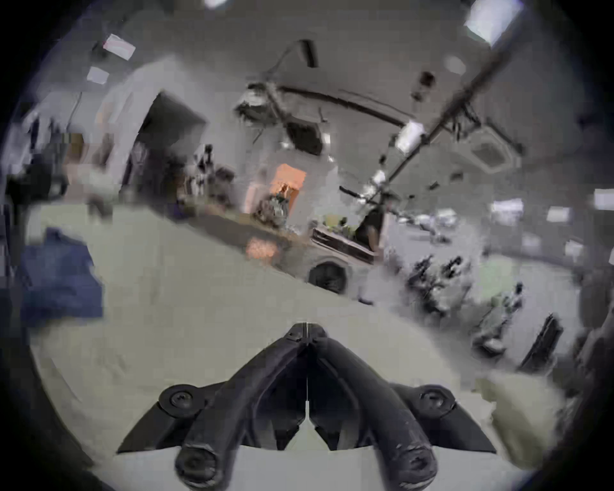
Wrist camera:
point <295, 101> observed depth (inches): 210.5
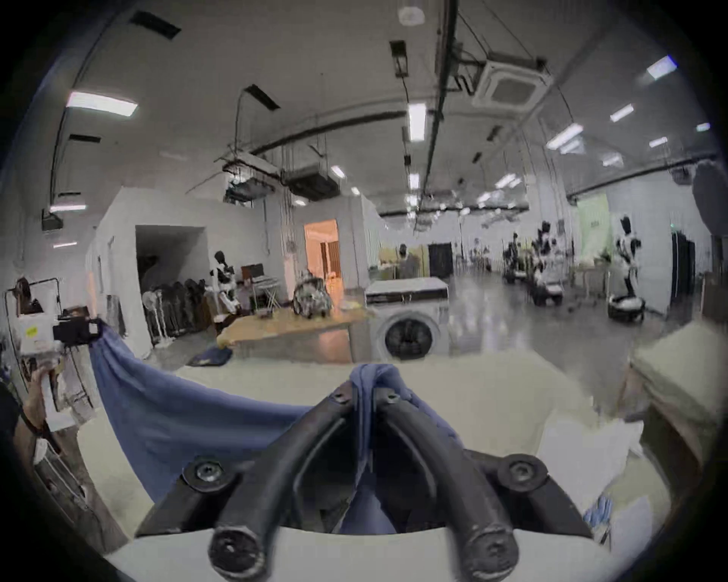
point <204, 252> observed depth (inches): 167.9
